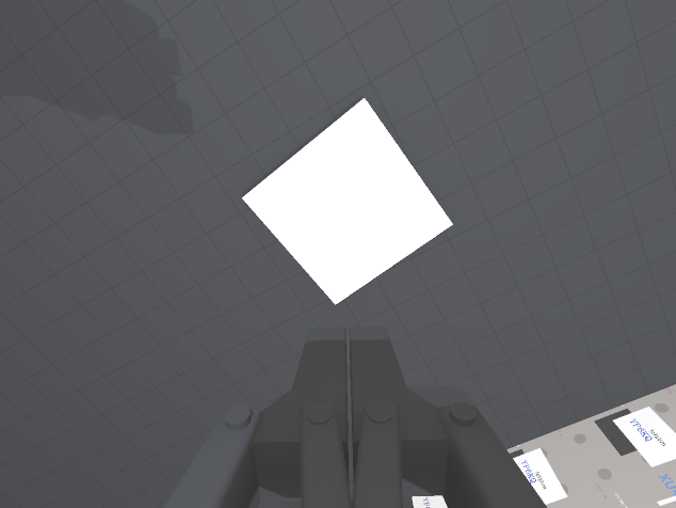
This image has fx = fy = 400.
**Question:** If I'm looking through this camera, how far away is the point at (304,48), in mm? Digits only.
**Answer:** 218

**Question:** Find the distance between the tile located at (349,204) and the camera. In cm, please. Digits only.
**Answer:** 24.6

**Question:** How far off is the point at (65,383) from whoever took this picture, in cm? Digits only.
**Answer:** 30.2

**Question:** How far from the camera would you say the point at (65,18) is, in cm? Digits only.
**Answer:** 21.3

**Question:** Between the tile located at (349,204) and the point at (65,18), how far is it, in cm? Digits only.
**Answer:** 18.3

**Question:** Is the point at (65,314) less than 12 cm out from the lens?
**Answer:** No

